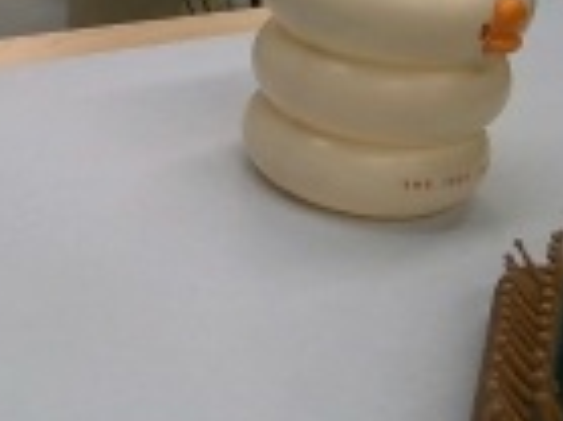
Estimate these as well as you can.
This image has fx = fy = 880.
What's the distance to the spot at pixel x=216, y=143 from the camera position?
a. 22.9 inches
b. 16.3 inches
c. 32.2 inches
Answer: b.
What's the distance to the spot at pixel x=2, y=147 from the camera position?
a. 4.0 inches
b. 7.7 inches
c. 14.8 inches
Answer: c.
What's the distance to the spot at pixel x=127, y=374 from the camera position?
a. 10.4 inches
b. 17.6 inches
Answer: a.
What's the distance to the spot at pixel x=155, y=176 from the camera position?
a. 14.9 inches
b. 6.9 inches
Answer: a.
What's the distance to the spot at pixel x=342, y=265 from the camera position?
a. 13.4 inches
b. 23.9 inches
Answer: a.
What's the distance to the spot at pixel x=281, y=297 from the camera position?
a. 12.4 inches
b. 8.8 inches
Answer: a.
